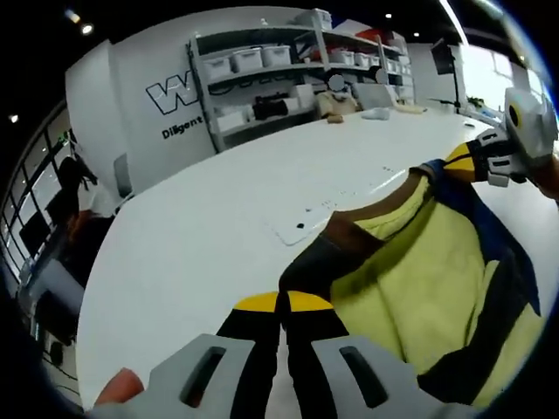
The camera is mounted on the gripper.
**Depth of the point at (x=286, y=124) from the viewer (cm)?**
226.9 centimetres from the camera.

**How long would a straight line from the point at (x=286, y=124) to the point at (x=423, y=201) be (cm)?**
~240.1 centimetres

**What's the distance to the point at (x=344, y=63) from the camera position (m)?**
Its depth is about 1.933 metres.

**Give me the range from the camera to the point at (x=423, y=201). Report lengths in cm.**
It's 14.5 centimetres away.

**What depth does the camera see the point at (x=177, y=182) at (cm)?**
Around 54.4 centimetres.

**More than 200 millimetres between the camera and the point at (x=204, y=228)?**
yes

